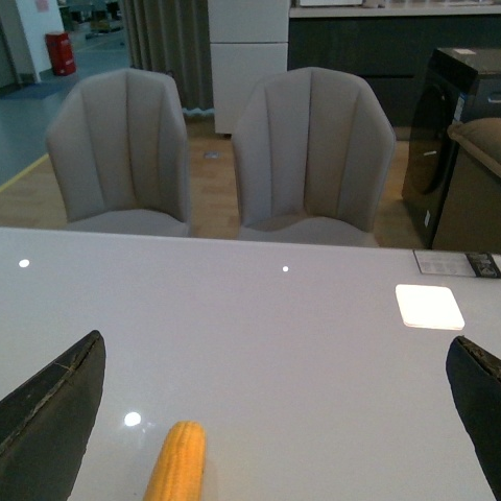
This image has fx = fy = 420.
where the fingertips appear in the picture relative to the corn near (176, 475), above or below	above
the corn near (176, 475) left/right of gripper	left
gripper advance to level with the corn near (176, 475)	5.5 inches
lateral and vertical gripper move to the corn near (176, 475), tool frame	2.5 inches to the left and 10.9 inches down
